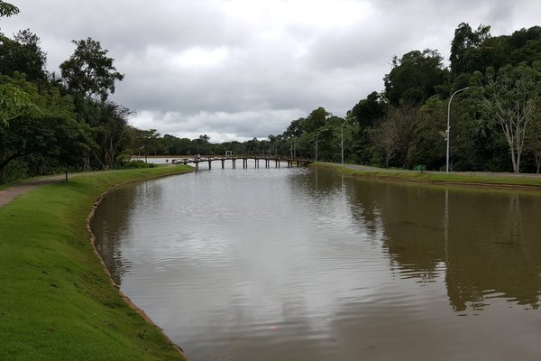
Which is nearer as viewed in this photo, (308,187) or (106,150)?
(308,187)

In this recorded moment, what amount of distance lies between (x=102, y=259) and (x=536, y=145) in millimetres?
40376

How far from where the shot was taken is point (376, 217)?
2181 cm

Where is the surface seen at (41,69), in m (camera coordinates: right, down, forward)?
(-27.45, -13.32, 53.06)

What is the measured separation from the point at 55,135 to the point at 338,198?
63.9 ft

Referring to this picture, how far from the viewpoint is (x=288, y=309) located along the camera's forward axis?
9336mm

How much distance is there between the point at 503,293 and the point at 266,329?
5.77 m

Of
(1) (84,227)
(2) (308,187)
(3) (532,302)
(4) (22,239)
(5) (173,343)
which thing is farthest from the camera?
(2) (308,187)

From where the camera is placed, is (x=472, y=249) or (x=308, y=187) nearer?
(x=472, y=249)

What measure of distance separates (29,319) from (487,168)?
51.8 metres

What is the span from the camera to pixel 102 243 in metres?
16.1

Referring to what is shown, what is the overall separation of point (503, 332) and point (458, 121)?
46172mm

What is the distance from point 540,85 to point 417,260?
127 ft

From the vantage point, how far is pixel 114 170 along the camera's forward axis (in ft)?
182

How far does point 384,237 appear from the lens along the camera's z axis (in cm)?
1678

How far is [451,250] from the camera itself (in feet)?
47.6

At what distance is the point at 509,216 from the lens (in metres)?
21.4

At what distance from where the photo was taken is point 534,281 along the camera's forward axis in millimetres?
11070

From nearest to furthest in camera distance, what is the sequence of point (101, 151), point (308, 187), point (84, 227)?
point (84, 227), point (308, 187), point (101, 151)

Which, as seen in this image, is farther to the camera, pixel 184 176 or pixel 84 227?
pixel 184 176

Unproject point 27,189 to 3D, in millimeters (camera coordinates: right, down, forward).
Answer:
(-13843, 488, 25266)

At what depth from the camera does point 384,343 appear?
25.3ft

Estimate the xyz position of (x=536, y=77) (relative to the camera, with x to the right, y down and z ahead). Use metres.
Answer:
(28.10, -10.89, 46.78)
